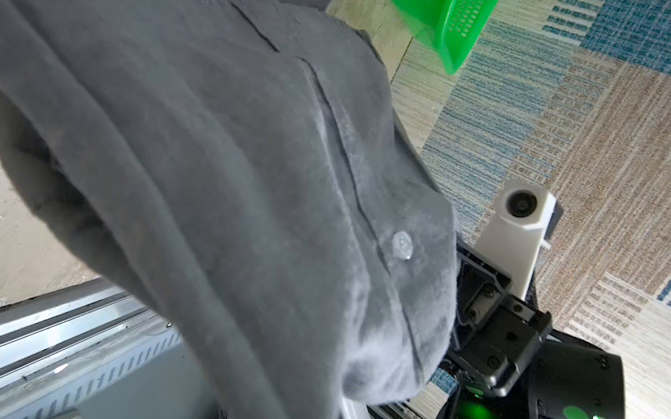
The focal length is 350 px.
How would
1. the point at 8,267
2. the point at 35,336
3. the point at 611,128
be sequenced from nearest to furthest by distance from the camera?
the point at 8,267 → the point at 35,336 → the point at 611,128

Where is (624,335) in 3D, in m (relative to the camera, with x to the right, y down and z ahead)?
(0.446, 0.179, 0.614)

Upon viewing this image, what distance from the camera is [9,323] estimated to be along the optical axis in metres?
0.219

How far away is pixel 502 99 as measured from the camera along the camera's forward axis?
0.639m

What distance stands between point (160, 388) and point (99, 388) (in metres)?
0.126

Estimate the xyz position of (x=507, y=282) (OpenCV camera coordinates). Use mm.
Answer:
(121, 47, 268)

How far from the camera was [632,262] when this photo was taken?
0.600 m

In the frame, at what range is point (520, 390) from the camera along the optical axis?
31.7cm

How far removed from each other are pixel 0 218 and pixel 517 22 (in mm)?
734

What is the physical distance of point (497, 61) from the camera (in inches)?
24.99

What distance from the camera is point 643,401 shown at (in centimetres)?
61.6

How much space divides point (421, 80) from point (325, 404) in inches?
26.98

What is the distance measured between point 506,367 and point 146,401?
417mm

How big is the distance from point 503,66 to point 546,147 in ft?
0.489

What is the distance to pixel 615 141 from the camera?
1.933ft

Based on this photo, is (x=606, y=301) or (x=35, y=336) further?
(x=606, y=301)

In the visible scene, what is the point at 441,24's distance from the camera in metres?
0.399

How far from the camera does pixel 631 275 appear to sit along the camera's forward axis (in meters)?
0.602

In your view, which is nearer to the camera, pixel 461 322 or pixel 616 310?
pixel 461 322

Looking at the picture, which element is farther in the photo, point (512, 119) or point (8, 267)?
point (512, 119)

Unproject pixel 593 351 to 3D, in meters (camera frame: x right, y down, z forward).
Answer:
(0.193, 0.099, 0.297)

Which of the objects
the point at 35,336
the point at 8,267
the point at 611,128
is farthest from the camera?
the point at 611,128

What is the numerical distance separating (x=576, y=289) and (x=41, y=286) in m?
0.723
